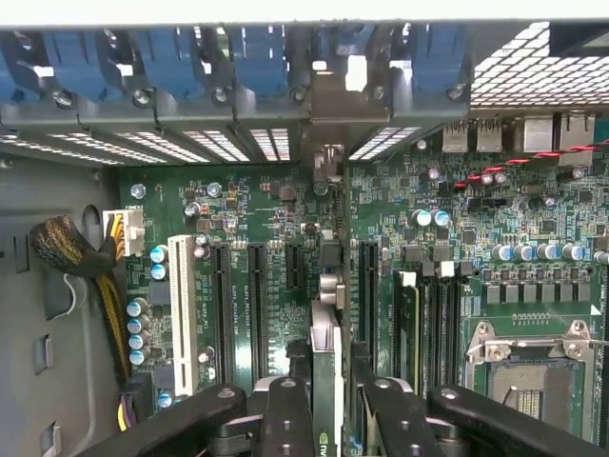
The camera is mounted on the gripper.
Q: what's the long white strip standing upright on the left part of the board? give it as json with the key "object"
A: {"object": "expansion slot"}
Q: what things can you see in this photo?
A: there's a green circuit board with slots and capacitors, a bundle of cables, a metal case with blue parts along the top, and a black gripper holding a card.
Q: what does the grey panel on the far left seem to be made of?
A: it looks like it's made of sheet metal.
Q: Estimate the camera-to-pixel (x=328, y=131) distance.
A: 11.1 centimetres
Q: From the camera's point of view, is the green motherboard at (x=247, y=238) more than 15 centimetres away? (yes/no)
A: yes
